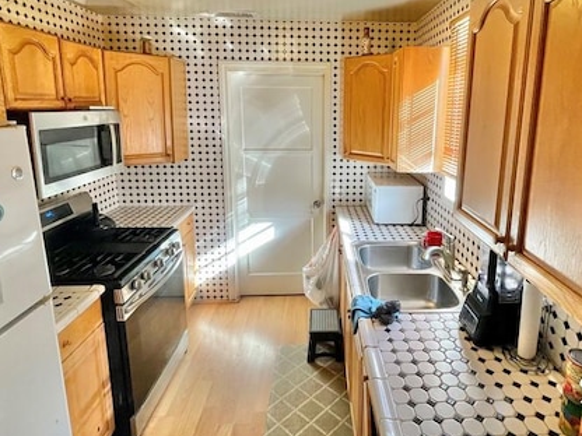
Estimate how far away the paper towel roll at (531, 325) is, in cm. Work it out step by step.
Edges: (533, 284), (525, 360)
Actual size ≈ 26.0 cm
Size in the image = √((533 - 525)² + (360 - 284)²) = 76 px
Focal length ≈ 360 px
Distance = focal length × actual size / size in the image = 360 × 26.0 / 76 = 123.2 cm
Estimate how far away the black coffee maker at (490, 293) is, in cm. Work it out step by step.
Edges: (494, 251), (480, 346)
Actual size ≈ 34.6 cm
Size in the image = √((494 - 480)² + (346 - 251)²) = 96 px
Distance = focal length × actual size / size in the image = 360 × 34.6 / 96 = 129.8 cm
